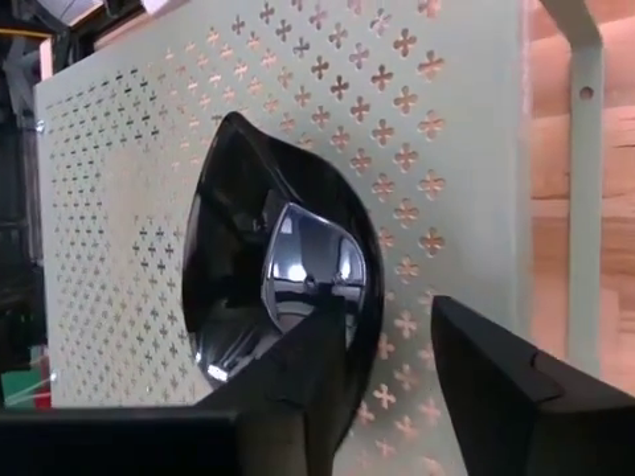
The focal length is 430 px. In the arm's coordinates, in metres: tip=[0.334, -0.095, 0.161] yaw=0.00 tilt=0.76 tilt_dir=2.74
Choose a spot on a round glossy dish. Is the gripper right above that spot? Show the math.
Round glossy dish: at (279, 284)
Going straight down, the gripper lands at: (570, 253)
Offset right in the picture ≈ -0.024 m
Offset up in the picture ≈ 0.006 m, ignoring height (the point only appears below the landing spot because of the viewpoint)
Picture right, in the arm's axes = (cos(yaw), sin(yaw)) = (cos(0.00), sin(0.00)) = (1.000, 0.000)
Picture up, in the arm's axes = (-sin(yaw), cos(yaw)) = (0.000, 1.000)
Move = offset right × picture right + offset up × picture up = -0.024 × (1.000, 0.000) + 0.006 × (0.000, 1.000) = (-0.024, 0.006) m
Goal = tip + move = (0.334, -0.095) + (-0.024, 0.006) = (0.310, -0.089) m
Length of the move = √((-0.024)² + 0.006²) = 0.025 m
Lined up (within 0.02 m)? 0.025 ≥ 0.02, so no
